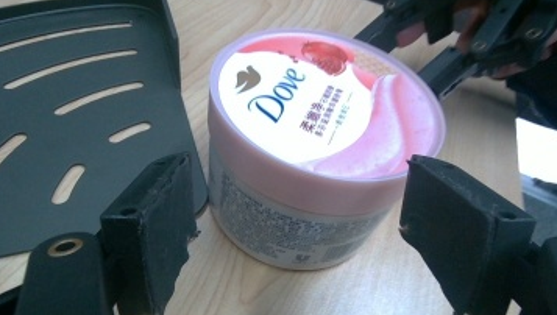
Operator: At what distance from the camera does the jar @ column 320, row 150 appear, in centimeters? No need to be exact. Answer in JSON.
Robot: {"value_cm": 12}
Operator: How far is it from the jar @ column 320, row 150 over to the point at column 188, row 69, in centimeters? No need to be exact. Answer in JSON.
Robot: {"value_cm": 17}
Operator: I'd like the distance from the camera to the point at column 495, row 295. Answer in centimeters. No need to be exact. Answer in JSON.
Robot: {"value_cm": 7}
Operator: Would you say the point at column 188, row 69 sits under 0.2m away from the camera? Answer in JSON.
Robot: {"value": false}
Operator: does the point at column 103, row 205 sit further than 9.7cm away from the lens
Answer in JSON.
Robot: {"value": true}
